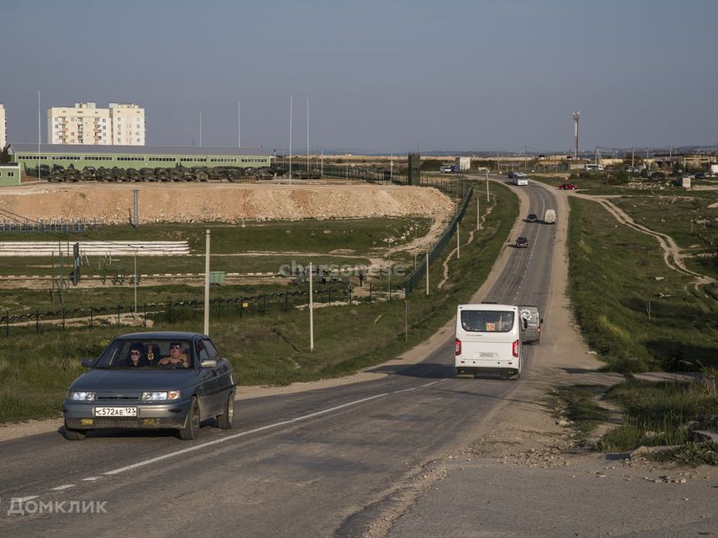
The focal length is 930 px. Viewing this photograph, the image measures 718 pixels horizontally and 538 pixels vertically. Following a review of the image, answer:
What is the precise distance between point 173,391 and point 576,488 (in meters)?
6.12

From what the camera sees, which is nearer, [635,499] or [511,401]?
[635,499]

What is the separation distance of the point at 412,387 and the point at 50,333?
925 inches

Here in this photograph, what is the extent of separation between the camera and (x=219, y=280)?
170 feet

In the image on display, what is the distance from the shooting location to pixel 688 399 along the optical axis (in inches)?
752

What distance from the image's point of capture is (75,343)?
38058 millimetres

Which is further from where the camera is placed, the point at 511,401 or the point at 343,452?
the point at 511,401

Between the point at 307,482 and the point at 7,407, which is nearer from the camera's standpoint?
the point at 307,482

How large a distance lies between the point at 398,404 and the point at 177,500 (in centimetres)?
1151

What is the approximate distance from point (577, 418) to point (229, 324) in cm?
3496

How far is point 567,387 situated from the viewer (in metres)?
29.9

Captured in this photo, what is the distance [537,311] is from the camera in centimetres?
5114

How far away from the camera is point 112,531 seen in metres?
8.76

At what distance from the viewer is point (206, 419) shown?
15980 mm

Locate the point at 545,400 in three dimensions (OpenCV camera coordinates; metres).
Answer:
(4.90, 3.47, 24.52)

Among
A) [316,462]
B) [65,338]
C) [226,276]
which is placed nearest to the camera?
[316,462]

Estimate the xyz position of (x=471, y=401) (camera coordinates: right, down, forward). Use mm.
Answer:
(2816, 3311, 23214)

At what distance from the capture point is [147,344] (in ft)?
49.9

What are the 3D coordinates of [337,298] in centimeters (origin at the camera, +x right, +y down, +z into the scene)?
(-163, 223, 6917)

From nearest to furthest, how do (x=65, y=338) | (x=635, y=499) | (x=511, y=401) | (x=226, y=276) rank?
(x=635, y=499) → (x=511, y=401) → (x=65, y=338) → (x=226, y=276)

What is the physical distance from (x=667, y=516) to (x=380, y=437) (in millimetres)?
6648

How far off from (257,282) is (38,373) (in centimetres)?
5270

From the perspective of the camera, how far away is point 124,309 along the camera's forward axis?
5674cm
